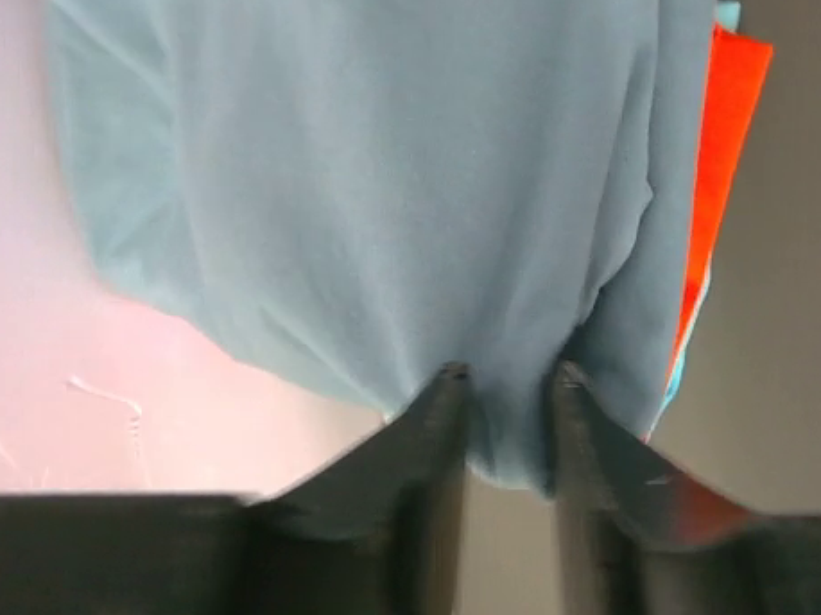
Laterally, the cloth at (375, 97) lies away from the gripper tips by 2.9 cm left.
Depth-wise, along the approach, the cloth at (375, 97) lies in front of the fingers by 4.9 cm.
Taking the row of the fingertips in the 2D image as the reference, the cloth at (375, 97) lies above it.
